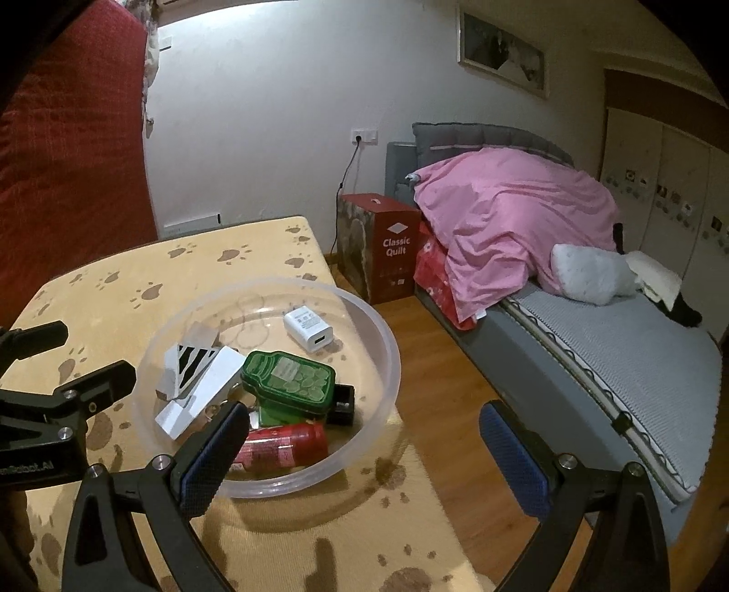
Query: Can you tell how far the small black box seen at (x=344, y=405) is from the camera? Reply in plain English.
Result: I'd say 190mm.
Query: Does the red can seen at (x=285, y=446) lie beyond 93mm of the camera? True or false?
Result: true
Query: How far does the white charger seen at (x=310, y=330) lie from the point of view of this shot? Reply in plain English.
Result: Around 253mm.
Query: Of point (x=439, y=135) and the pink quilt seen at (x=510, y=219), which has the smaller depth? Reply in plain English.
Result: The pink quilt seen at (x=510, y=219), by the look of it.
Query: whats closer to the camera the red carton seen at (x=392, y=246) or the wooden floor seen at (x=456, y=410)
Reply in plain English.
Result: The wooden floor is closer.
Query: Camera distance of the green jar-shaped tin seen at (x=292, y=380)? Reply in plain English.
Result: About 185mm from the camera.
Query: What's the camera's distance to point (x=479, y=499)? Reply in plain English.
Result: Roughly 727mm.
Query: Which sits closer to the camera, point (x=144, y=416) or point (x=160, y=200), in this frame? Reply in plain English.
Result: Point (x=144, y=416) is closer to the camera.
